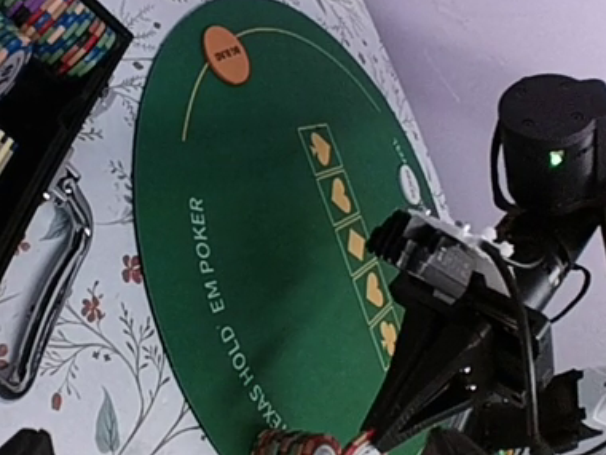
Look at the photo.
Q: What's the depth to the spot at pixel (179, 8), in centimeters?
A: 36.9cm
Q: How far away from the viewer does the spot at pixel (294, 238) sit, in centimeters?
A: 40.5cm
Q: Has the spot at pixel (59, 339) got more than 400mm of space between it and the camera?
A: Nope
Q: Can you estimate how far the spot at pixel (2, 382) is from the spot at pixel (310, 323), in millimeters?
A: 241mm
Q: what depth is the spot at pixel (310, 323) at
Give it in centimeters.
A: 39.4cm
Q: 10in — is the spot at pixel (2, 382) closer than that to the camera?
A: Yep
